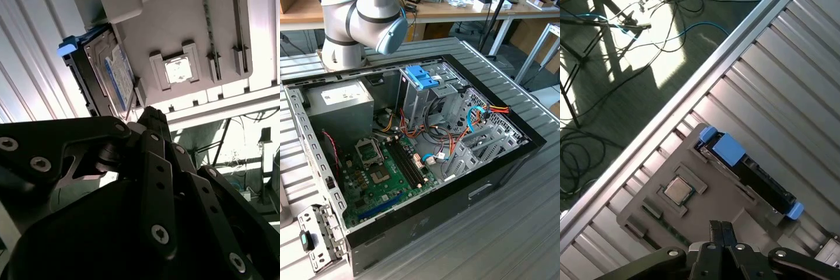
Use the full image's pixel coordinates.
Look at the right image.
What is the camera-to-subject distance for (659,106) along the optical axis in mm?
1218

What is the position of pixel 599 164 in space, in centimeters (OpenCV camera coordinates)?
(-52.2, 12.9, 119.8)

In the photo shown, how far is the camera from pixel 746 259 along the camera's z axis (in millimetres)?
98

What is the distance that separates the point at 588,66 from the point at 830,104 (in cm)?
120.9

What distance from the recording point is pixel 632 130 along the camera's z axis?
3.965 feet

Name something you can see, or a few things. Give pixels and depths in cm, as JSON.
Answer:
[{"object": "bright blue plastic carrier", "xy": [753, 173], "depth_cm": 22.0}]

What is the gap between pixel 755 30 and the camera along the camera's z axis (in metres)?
0.386

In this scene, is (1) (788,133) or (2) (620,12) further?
(2) (620,12)

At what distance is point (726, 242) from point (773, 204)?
11.5 cm

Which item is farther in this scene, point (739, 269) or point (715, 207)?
point (715, 207)

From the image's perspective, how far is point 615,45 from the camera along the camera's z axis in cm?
122.8

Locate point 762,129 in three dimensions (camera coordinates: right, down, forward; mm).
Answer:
(103, -18, 380)

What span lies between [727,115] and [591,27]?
3.880 feet

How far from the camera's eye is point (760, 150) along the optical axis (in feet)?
1.239

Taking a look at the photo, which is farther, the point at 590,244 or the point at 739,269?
the point at 590,244

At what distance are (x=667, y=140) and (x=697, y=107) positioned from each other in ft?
0.238

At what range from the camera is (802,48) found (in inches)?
15.30

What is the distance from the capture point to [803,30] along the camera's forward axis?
390 mm
